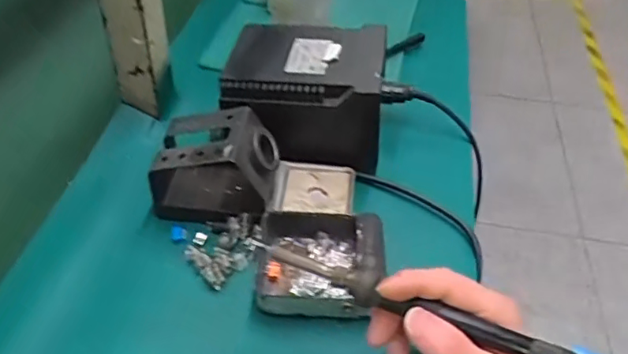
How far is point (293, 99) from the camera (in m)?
0.47
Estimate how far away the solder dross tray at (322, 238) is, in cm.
41.3
